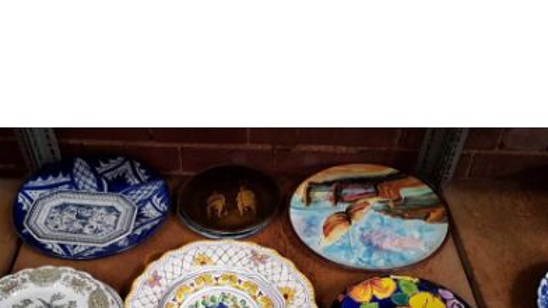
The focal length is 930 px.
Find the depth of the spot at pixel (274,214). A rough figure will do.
6 feet
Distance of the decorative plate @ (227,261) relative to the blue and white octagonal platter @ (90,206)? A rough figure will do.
1 foot
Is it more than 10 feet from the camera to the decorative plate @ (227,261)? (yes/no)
no
